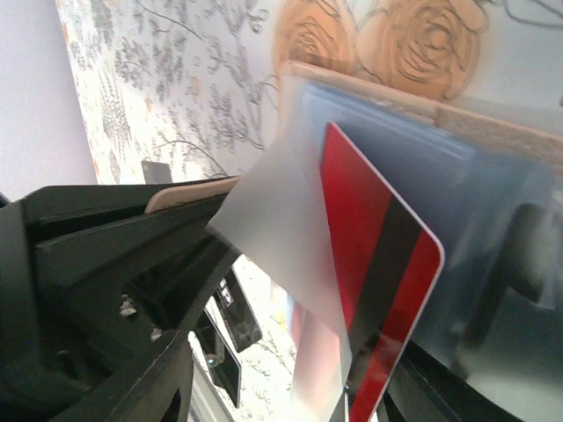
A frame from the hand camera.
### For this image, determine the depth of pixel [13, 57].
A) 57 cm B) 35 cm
A

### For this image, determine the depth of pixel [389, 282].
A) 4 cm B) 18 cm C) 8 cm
C

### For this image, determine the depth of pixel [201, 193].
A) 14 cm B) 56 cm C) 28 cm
A

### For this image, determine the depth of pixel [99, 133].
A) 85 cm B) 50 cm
B

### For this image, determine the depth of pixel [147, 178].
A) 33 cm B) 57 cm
A

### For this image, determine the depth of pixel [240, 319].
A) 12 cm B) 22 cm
B

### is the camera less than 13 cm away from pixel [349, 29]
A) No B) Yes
B

